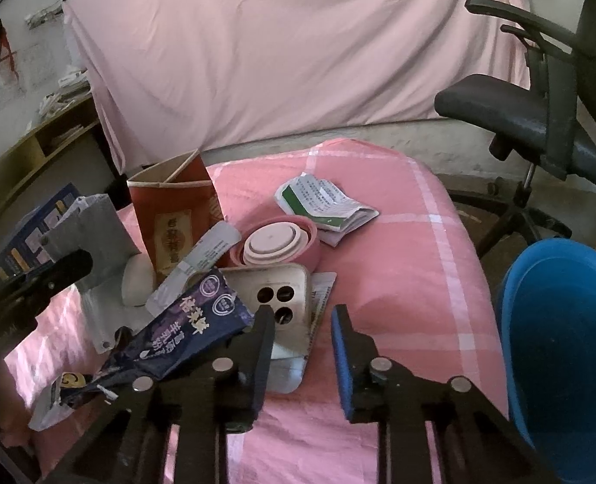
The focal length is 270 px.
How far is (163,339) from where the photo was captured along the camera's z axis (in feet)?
0.384

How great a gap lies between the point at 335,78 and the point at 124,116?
98.3 cm

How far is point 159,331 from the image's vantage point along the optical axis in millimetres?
121

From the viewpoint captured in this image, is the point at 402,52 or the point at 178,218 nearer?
the point at 178,218

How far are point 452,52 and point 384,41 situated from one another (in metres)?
0.252

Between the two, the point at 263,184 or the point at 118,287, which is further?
the point at 263,184

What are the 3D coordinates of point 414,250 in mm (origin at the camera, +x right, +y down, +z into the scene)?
(75, 5, 159)

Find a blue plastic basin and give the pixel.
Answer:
(573, 353)

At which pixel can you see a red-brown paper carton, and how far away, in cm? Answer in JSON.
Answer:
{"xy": [175, 215], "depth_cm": 17.4}

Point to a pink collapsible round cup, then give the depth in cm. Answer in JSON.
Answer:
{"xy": [279, 243], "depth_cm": 16.1}

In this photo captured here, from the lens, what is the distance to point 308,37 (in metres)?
0.741

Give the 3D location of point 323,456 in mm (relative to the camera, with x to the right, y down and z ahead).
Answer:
(10, 87, 81)

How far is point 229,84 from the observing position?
2.960 feet

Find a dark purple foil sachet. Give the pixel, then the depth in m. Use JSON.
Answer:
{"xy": [184, 336], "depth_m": 0.115}

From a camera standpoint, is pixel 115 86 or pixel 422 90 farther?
pixel 115 86

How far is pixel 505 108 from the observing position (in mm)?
337

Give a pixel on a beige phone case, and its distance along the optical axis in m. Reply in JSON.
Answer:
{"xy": [279, 293], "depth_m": 0.131}

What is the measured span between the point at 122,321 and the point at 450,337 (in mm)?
196

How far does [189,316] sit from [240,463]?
76 millimetres

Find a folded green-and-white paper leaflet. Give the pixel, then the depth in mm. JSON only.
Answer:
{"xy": [327, 206], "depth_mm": 208}

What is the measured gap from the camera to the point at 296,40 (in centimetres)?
75.4

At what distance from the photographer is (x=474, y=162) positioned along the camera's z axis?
3.169ft

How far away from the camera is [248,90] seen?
914mm
